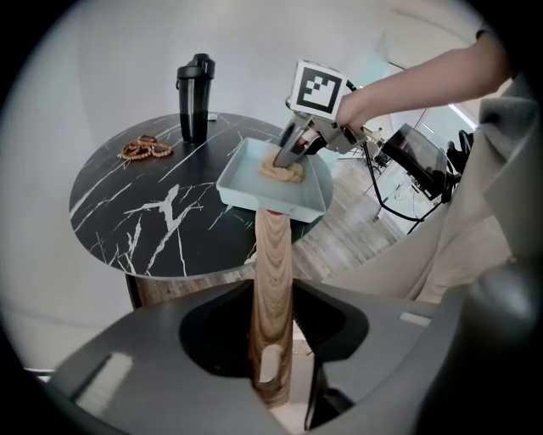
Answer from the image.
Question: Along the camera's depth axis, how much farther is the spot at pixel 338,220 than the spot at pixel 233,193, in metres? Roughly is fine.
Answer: about 1.23 meters

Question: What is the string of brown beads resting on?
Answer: The string of brown beads is resting on the round black table with white marbling.

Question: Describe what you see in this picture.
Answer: A person's arm holds a gripper device with a black-and-white marker over a pale tray containing a tan object, on a dark marbled table that also has a bottle and brown beads, while a wood-grained object is held up close in front of the camera.

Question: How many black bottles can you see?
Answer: One black bottle.

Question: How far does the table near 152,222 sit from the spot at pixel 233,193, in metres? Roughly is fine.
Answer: about 0.12 meters

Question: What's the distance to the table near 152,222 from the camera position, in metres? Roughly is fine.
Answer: about 0.14 meters

